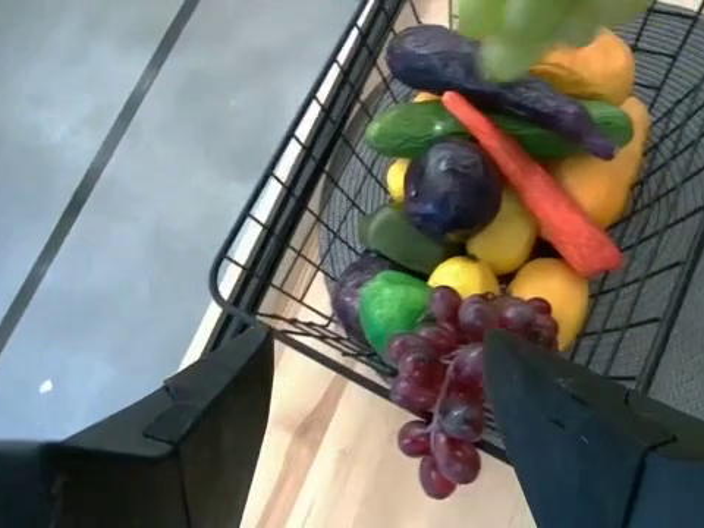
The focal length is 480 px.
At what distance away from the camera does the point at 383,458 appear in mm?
334

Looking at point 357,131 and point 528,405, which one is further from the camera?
point 357,131

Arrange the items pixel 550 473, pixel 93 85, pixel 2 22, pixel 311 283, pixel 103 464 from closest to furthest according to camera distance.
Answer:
pixel 103 464 < pixel 550 473 < pixel 311 283 < pixel 93 85 < pixel 2 22

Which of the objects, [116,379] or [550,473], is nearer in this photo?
[550,473]

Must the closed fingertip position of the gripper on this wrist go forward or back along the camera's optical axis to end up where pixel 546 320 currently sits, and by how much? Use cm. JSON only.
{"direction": "forward", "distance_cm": 12.9}

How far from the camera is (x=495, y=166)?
0.962ft

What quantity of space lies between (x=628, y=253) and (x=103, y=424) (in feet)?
1.163

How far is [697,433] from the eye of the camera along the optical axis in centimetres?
6.2

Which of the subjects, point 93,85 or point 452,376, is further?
point 93,85

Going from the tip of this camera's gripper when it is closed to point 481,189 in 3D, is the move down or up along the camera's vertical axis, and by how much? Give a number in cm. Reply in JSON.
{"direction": "up", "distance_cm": 6.4}

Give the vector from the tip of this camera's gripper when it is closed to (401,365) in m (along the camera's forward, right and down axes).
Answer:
(0.100, 0.013, 0.025)

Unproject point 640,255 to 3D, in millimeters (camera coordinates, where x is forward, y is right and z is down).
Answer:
(331, 200, -6)

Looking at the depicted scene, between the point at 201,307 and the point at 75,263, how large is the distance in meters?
0.548

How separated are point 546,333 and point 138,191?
1649 millimetres

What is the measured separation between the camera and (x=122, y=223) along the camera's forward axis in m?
1.605

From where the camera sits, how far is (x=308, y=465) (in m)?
0.346

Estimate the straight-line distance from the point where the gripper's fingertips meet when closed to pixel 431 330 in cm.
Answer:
12.2

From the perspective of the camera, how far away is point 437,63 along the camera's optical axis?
303 millimetres

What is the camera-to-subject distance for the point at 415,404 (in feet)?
0.665

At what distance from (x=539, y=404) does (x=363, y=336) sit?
0.229m

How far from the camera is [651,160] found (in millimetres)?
345

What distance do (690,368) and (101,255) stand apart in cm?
166.8

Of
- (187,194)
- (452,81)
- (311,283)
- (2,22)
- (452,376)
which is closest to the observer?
(452,376)

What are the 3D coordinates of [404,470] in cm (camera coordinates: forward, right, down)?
(32.8, 3.6, 14.3)

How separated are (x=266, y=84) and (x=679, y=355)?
1.561 meters

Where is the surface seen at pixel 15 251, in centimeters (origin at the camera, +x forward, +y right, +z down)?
(169.8, -122.7, -4.5)

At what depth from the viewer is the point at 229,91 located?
1656 mm
